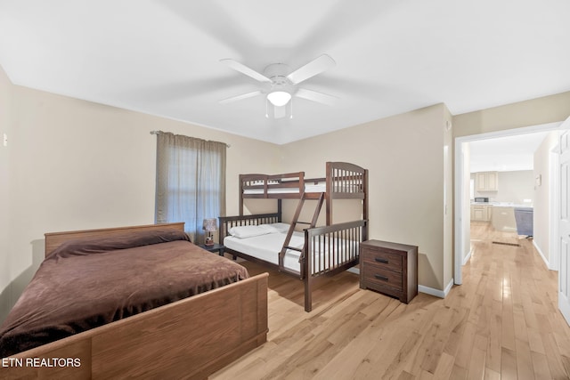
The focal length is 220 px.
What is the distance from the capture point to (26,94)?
2.32m

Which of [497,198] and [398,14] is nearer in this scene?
[398,14]

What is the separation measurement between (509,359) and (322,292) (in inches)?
66.1

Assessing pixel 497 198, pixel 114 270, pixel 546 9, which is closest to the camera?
pixel 546 9

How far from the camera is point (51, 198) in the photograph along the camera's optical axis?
243 centimetres

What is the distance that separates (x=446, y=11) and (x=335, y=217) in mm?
2919

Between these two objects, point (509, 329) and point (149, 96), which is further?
point (149, 96)

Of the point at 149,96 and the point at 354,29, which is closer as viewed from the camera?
the point at 354,29

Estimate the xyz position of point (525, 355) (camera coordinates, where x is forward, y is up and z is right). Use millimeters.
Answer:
(1703, -1284, 1868)

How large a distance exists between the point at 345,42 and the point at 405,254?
224cm

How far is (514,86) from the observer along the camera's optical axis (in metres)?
2.22

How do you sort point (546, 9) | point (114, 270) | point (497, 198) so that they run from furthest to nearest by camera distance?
point (497, 198)
point (114, 270)
point (546, 9)

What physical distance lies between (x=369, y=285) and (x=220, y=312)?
6.64 ft

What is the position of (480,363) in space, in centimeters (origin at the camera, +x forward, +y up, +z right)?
(163, -129, 145)

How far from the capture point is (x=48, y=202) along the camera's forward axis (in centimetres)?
241

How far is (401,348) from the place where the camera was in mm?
1792

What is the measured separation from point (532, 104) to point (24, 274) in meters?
5.80

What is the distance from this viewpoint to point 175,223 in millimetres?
3193

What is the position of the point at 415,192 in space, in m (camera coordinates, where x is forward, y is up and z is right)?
(2.89, -0.04, 1.72)

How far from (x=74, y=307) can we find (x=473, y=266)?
501 cm

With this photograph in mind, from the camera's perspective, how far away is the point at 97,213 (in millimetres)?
2684

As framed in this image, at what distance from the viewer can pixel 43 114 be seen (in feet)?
7.87

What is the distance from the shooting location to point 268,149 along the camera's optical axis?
466cm
